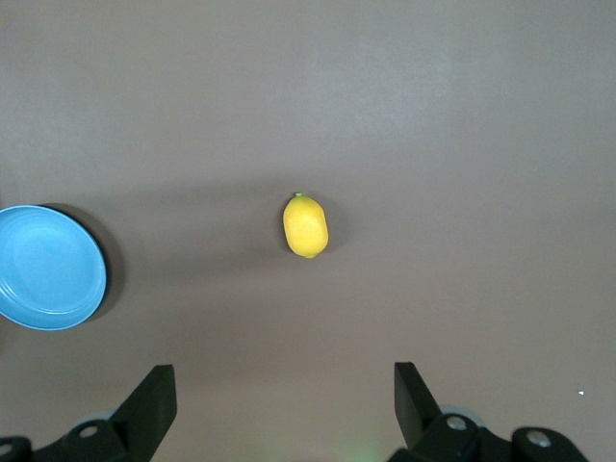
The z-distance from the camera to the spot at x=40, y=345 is 24.1 inches.
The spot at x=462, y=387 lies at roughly 24.8 inches from the camera.
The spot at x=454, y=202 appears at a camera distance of 21.7 inches.
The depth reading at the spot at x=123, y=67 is 20.0 inches.
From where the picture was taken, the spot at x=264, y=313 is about 23.5 inches away.
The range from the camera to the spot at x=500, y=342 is 23.9 inches.
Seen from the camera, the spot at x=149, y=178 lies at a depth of 21.4 inches.
